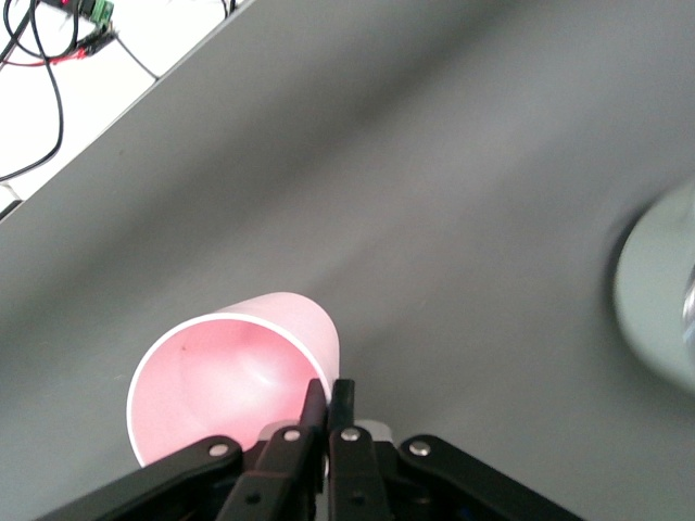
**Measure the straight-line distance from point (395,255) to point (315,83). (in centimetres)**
22.5 cm.

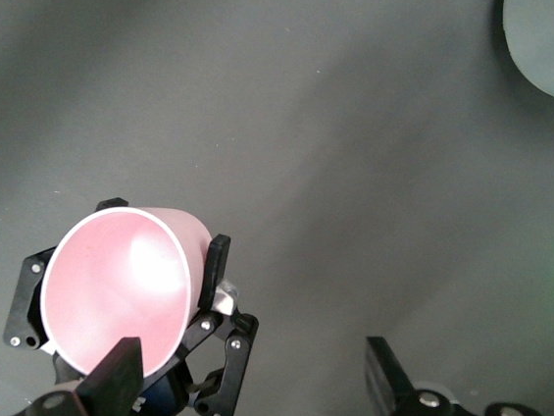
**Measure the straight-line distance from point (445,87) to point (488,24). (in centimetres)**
8.6 cm.

